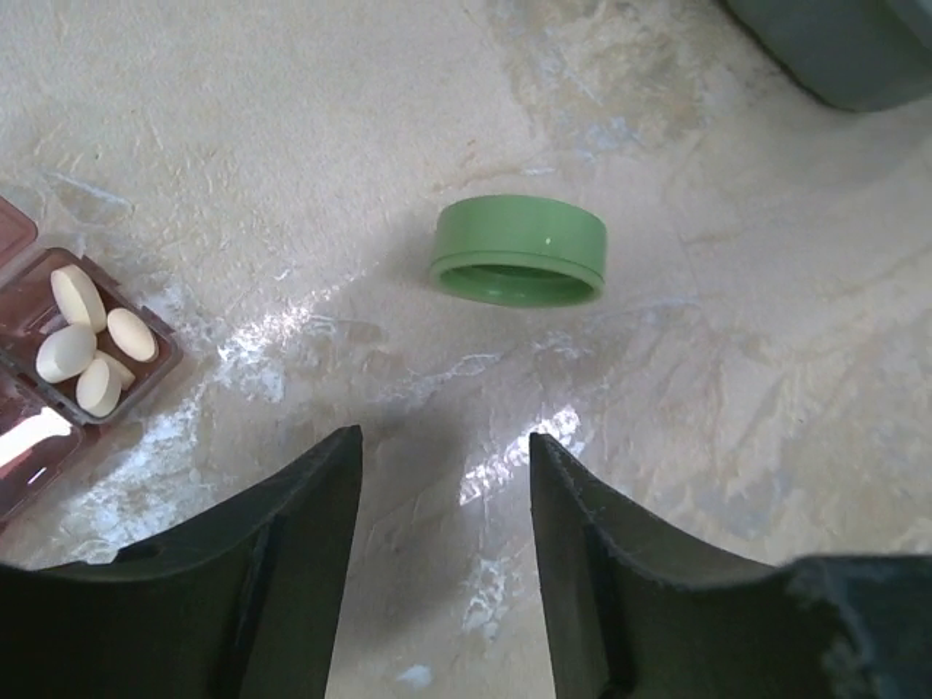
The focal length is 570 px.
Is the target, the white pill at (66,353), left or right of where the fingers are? Left
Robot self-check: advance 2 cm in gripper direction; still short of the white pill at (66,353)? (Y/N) N
